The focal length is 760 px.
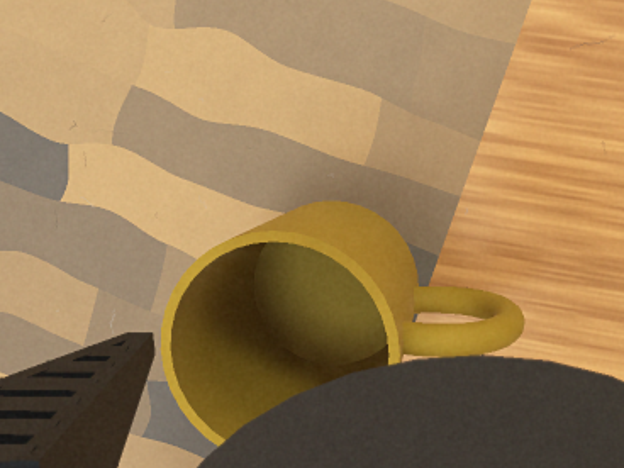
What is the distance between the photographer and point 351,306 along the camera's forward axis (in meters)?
0.298

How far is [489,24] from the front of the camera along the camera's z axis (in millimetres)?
278

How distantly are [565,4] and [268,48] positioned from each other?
0.363 ft

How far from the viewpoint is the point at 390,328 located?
0.205m

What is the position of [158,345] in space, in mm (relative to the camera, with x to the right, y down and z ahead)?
(-64, 47, 320)

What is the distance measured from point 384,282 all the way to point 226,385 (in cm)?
6.7

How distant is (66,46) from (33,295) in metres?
0.104

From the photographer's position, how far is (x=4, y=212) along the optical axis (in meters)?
0.326

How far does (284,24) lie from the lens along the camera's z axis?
29.3cm

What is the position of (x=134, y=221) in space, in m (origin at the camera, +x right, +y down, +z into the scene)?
(-0.072, -0.005, 0.315)

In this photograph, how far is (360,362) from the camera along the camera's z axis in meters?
0.298

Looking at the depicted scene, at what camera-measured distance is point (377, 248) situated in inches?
9.45

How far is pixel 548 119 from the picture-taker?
27.9 cm

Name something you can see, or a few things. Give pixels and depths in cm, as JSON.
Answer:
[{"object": "mug", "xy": [309, 314], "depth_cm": 30.2}]
